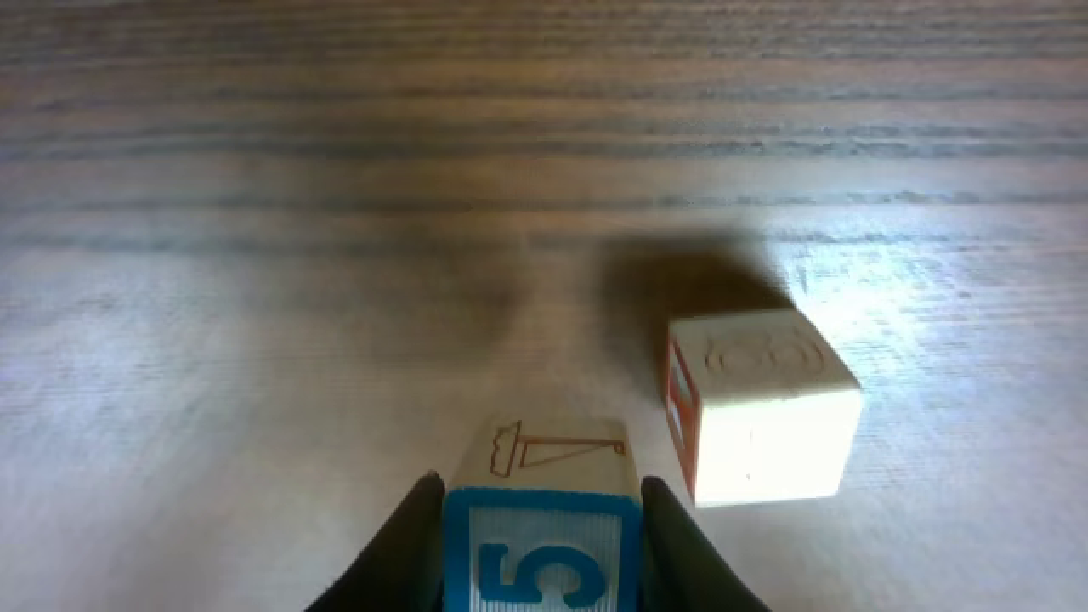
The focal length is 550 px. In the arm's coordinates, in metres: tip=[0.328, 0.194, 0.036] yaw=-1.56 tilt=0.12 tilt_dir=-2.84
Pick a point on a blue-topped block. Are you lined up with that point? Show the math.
Blue-topped block: pixel (541, 519)
Where the gripper would land: (538, 506)
Gap right in the picture ≈ 0.000 m
Gap up in the picture ≈ 0.011 m, after correcting for the viewing angle (in raw pixels, the point is below the landing spot)
Picture right, in the arm's axes = (cos(yaw), sin(yaw)) = (cos(-1.56), sin(-1.56)) = (0.011, -1.000)
Picture up, in the arm's axes = (-sin(yaw), cos(yaw)) = (1.000, 0.011)
Move = gap right × picture right + gap up × picture up = 0.000 × (0.011, -1.000) + 0.011 × (1.000, 0.011) = (0.011, 0.000) m
Goal = tip + move = (0.328, 0.194) + (0.011, 0.000) = (0.339, 0.194) m
Distance to move = √(0.011² + 0.000²) = 0.011 m
Lined up (within 0.02 m)? 0.011 < 0.02, so yes
